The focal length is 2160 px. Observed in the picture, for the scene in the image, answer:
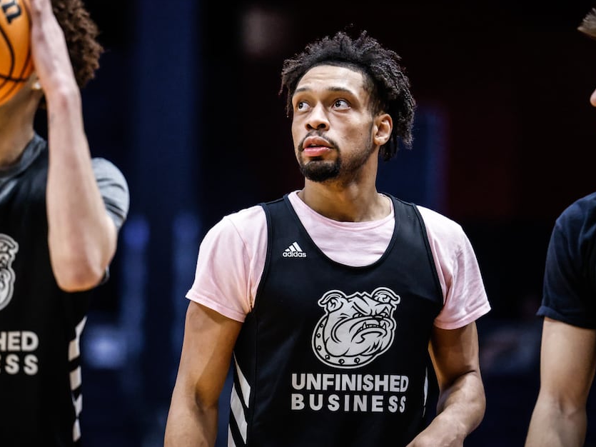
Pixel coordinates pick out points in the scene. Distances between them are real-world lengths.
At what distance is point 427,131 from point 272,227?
2280cm

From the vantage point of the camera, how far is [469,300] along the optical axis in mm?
7172

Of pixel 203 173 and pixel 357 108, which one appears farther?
pixel 203 173

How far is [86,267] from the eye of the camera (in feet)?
19.9

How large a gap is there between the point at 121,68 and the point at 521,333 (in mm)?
8292

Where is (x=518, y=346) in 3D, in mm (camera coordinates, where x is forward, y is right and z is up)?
(21971, 2232, -1246)

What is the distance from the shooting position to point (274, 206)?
7.27 metres

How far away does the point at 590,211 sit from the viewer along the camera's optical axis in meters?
7.35

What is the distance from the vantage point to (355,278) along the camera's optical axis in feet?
22.7

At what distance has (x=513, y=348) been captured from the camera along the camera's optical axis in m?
22.0

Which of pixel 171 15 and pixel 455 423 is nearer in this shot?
pixel 455 423

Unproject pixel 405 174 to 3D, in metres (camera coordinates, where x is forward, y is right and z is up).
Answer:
(28.79, 1.42, 0.65)

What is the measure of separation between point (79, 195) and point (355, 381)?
1.25 m

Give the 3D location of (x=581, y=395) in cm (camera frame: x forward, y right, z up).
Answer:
(718, 94, -57)

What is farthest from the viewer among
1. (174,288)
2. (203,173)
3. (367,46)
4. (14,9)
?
(203,173)

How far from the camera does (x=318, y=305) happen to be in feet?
22.5

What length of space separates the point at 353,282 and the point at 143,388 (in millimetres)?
14199

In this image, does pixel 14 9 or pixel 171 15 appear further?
pixel 171 15

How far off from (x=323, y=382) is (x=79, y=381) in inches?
30.2

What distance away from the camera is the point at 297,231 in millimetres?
7117

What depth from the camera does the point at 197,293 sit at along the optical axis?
6.89 metres

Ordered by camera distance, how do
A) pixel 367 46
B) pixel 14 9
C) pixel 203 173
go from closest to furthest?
pixel 14 9
pixel 367 46
pixel 203 173

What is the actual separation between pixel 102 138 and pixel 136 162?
6.11 meters
